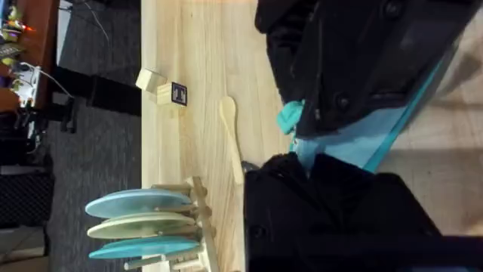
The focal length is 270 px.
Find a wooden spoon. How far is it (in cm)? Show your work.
Location: (227, 103)
Opposite edges: (226, 97), (236, 184)
Apparent span = √((236 − 226)² + (184 − 97)²) = 88 px
Real span ≈ 11.0 cm
Distance from the camera = focal length × real span ÷ apparent span = 270 × 11.0 ÷ 88 = 33.8 cm
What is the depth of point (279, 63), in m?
0.155
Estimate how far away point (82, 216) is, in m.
2.182
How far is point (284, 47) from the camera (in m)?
0.151
